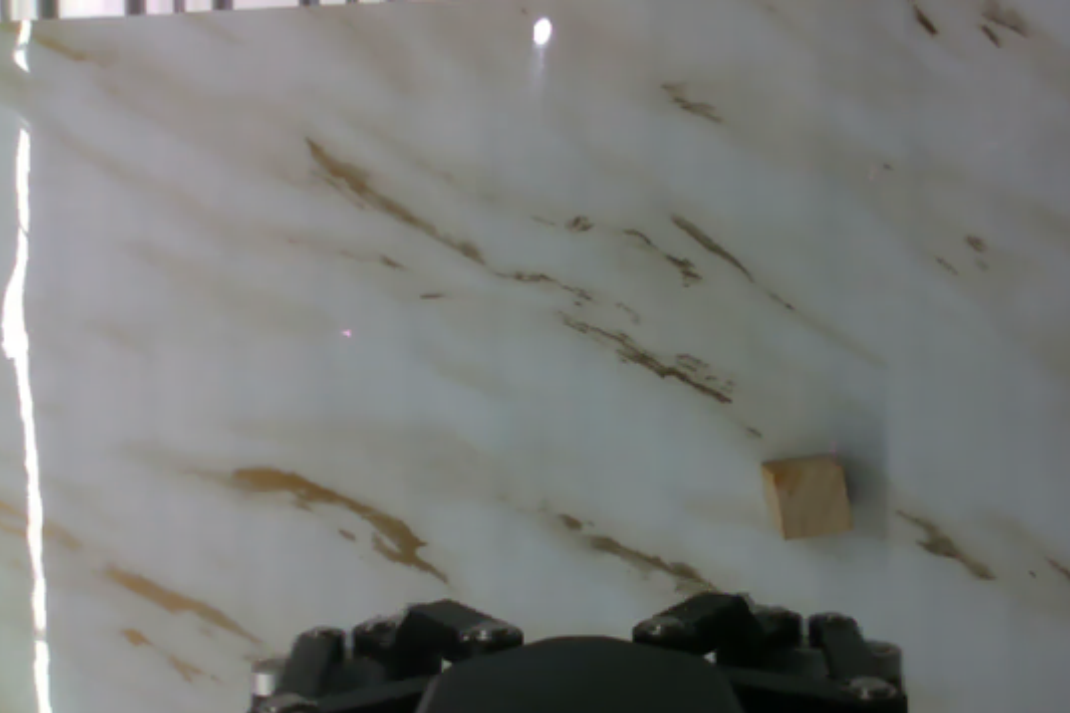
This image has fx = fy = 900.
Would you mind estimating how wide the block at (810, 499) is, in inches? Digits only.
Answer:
1.3
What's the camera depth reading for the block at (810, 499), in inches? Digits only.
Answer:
15.7
